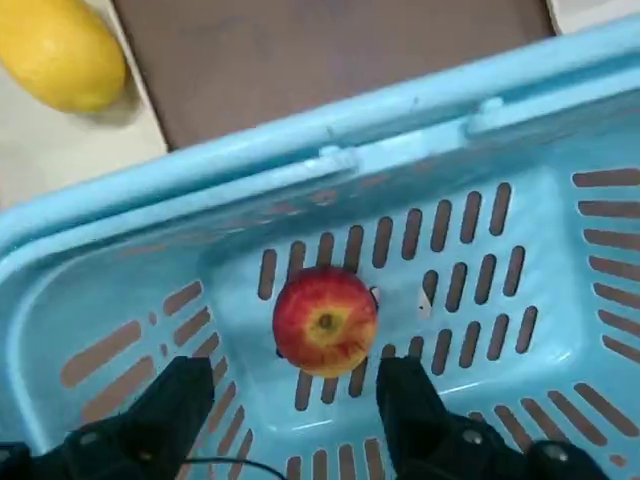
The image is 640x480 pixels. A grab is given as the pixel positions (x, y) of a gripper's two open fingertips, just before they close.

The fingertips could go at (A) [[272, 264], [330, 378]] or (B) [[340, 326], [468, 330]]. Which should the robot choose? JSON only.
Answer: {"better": "A", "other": "finger_hits_object"}

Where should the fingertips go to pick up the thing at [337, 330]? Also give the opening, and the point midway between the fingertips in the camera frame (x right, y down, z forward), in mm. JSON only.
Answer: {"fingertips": [[259, 311], [389, 315]], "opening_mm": 85, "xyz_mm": [1, 46, 255]}

